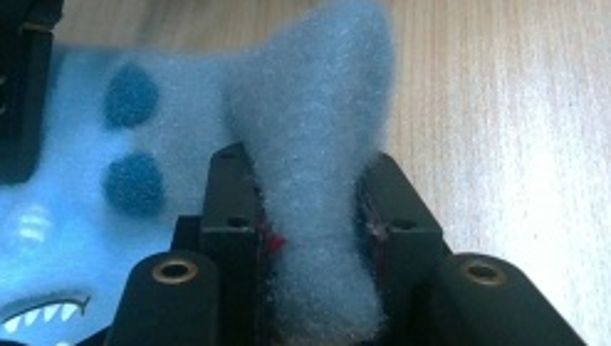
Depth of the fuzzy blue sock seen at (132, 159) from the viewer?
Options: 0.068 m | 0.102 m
0.102 m
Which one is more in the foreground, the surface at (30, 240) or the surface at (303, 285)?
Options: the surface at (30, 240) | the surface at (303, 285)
the surface at (303, 285)
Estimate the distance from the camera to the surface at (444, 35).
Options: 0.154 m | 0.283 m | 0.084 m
0.154 m
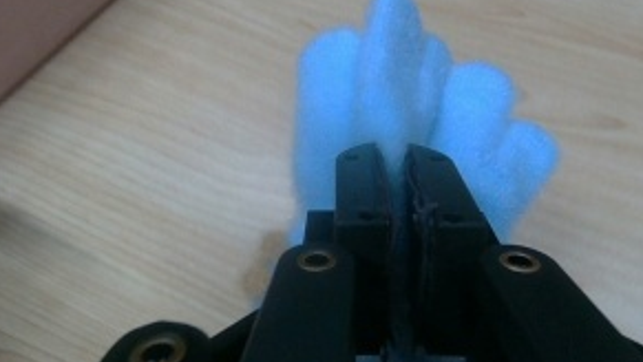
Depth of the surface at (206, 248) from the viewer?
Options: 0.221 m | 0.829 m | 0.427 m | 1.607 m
0.221 m
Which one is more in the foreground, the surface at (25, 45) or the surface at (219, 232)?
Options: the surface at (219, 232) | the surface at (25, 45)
the surface at (219, 232)
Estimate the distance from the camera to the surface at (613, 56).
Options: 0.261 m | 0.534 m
0.261 m
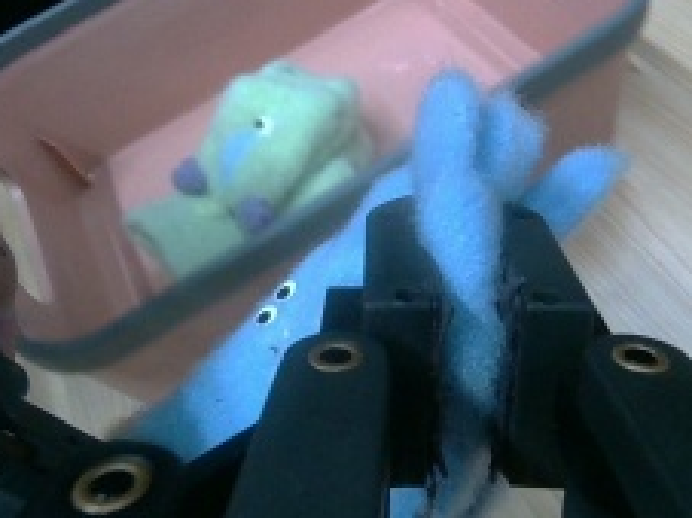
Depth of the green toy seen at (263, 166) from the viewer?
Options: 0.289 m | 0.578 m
0.289 m
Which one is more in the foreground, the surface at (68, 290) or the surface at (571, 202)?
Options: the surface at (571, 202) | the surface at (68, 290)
the surface at (571, 202)
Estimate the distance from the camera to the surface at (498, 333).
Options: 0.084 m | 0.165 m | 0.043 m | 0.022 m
0.084 m
